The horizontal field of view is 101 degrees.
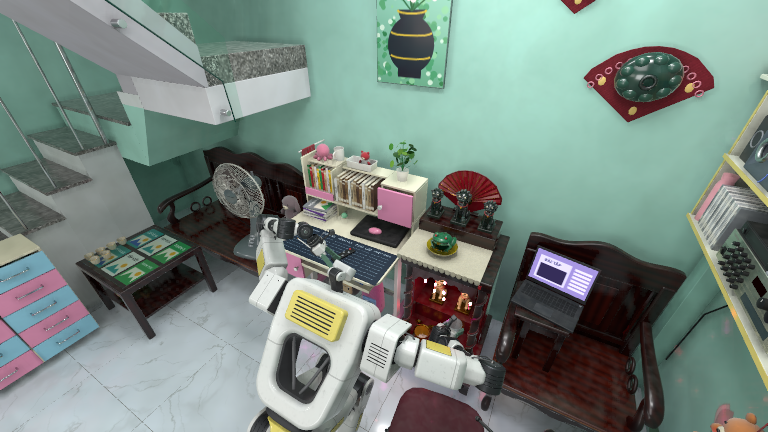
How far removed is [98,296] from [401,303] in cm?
239.1

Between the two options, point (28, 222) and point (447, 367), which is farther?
point (28, 222)

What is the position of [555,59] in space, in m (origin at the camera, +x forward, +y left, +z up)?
(1.516, -0.822, 0.750)

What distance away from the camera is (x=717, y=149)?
4.561 feet

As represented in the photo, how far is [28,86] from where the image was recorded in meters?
2.49

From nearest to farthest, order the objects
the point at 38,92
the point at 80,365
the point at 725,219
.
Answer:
the point at 725,219 < the point at 80,365 < the point at 38,92

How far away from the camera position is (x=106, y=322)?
246.9 centimetres

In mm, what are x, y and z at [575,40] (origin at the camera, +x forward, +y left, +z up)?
(1446, -876, 802)

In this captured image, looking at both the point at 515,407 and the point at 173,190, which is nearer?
the point at 515,407

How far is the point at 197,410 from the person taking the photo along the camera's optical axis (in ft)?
6.32

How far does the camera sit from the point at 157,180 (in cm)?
351.7

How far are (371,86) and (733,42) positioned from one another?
166.1cm

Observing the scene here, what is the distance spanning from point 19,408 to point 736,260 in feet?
12.00

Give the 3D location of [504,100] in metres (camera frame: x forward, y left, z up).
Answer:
(1.709, -0.651, 0.624)

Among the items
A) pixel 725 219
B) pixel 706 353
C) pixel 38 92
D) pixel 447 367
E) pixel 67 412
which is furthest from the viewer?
pixel 38 92

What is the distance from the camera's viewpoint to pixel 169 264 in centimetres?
230.9

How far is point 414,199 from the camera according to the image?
1.94 meters

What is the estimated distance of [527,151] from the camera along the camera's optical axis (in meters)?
1.78

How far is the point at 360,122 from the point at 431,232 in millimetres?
927

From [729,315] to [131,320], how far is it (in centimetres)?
372.8

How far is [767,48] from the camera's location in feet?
3.90

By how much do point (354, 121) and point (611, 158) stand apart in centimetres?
155.1
